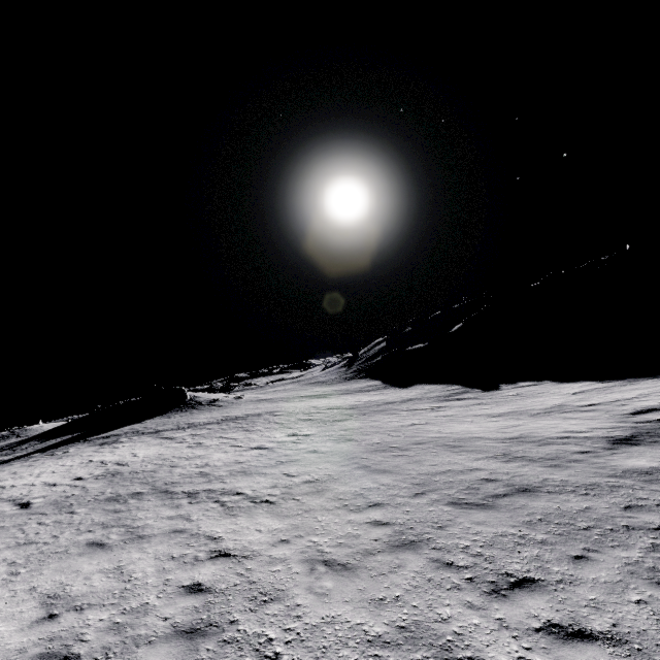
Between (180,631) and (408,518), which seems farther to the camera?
(408,518)

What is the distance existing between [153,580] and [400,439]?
1208 centimetres

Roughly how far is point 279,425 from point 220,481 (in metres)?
12.4

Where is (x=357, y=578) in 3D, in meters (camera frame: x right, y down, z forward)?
(0.50, 4.57, 6.08)

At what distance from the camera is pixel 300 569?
6.46m

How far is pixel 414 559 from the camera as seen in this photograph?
21.4ft

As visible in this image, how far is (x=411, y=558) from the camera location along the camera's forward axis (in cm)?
656

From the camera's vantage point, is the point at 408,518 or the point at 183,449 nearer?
the point at 408,518

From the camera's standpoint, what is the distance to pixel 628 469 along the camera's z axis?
9.65 m

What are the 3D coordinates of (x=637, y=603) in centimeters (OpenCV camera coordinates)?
(453, 403, 486)

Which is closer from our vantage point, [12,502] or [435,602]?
[435,602]

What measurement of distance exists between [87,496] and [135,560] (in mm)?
7438

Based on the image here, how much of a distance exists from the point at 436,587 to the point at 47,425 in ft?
304

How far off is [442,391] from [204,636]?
32036 mm

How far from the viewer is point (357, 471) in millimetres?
12195

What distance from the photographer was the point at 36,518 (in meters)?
10.7

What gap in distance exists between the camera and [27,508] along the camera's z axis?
1196 cm

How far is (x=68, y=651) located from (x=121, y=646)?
759 mm

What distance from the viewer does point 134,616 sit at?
5492 mm

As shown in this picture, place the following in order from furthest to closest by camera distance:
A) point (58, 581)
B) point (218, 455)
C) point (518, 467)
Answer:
1. point (218, 455)
2. point (518, 467)
3. point (58, 581)

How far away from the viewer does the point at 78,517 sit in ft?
34.1

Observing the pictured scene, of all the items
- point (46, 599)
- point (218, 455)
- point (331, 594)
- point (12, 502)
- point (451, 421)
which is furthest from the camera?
point (451, 421)

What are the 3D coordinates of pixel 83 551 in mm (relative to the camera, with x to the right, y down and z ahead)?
(-5976, 5352, 7984)
